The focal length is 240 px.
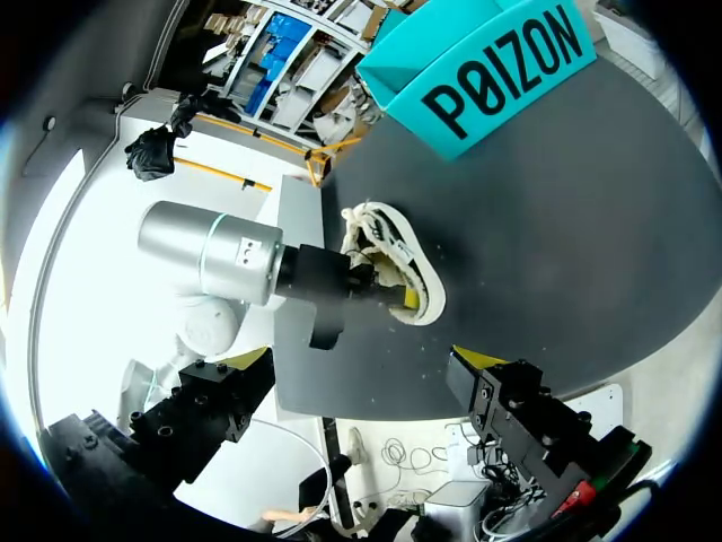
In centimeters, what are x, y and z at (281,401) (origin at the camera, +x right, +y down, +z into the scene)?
(-27.7, 45.5, 69.2)

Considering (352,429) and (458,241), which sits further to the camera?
(352,429)

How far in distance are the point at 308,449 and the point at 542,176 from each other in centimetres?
193.6

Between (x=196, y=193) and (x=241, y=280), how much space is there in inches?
75.93

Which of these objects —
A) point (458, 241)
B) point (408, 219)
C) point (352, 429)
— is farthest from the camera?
point (352, 429)

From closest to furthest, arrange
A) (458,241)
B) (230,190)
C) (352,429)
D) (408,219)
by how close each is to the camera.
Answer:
(458,241) → (408,219) → (352,429) → (230,190)

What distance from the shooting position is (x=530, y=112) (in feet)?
0.77

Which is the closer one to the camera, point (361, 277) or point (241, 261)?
point (241, 261)

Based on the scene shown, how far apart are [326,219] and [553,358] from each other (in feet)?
2.03

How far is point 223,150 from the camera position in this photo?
178.2cm

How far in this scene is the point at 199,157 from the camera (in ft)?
5.35

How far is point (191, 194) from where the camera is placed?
152.3cm

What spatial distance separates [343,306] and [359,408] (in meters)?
0.27

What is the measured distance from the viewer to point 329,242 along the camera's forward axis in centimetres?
61.7

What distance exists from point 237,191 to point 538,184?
2.13 metres

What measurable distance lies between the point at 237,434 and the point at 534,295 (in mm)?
295

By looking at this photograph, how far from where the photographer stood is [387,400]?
1.173 ft

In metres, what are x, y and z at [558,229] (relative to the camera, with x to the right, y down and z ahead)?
(0.231, -0.045, 0.207)

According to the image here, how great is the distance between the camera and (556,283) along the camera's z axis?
202 mm

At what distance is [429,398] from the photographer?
300 millimetres

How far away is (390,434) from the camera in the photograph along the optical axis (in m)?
1.17

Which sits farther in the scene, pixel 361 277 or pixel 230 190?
pixel 230 190

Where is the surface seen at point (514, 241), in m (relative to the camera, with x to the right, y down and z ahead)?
(0.191, -0.034, 0.253)
